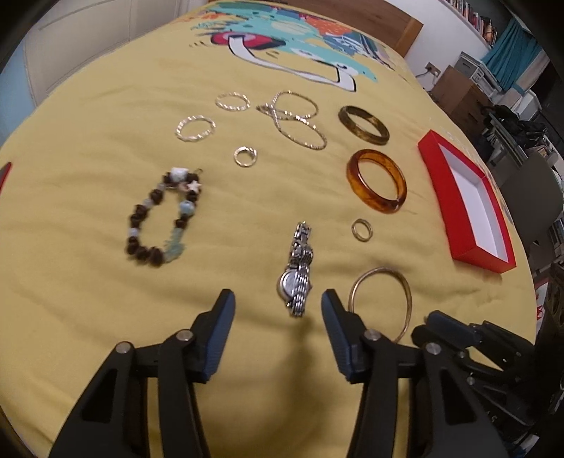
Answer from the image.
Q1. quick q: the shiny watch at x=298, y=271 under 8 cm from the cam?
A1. No

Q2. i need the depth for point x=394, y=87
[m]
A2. Approximately 0.461 m

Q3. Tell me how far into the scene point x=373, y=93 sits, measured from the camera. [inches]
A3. Approximately 13.0 in

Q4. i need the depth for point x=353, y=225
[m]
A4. Approximately 0.177 m

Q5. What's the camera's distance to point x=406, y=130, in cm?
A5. Approximately 29.4 cm

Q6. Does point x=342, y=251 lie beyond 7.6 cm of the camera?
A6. Yes

